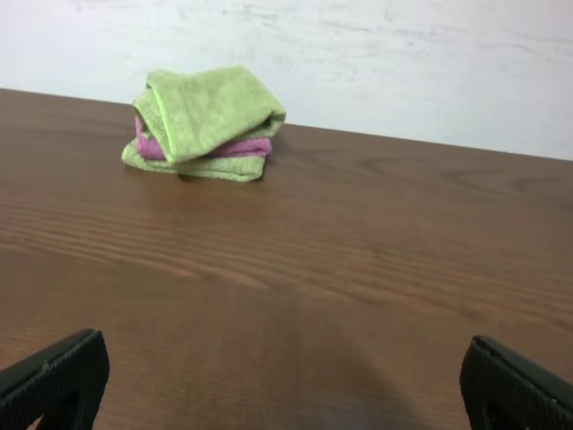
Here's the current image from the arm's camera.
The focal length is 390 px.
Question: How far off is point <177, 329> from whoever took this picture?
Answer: 29.0 cm.

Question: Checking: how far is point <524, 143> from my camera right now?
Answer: I'd say 62.2 cm.

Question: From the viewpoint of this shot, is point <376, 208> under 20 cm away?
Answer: nope

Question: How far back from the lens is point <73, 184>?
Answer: Roughly 43.6 cm.

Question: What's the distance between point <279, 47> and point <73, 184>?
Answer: They're about 35.7 cm apart.

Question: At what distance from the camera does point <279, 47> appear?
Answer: Around 59.2 cm.

